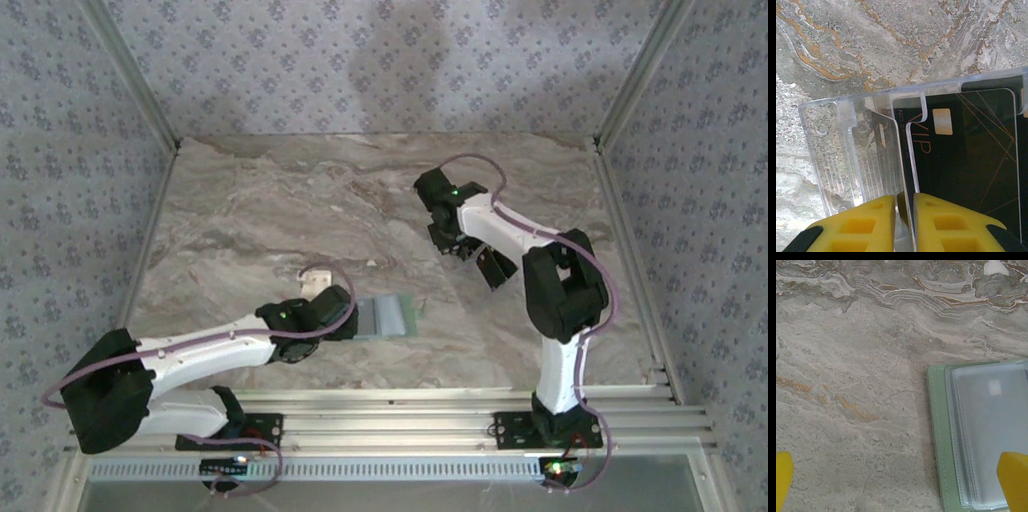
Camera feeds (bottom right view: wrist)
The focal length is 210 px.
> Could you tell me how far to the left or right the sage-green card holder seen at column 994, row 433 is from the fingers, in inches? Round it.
For the sage-green card holder seen at column 994, row 433: 3 in right.
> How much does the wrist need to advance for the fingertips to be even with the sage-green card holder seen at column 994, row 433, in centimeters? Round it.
Roughly 4 cm ahead of the tips.
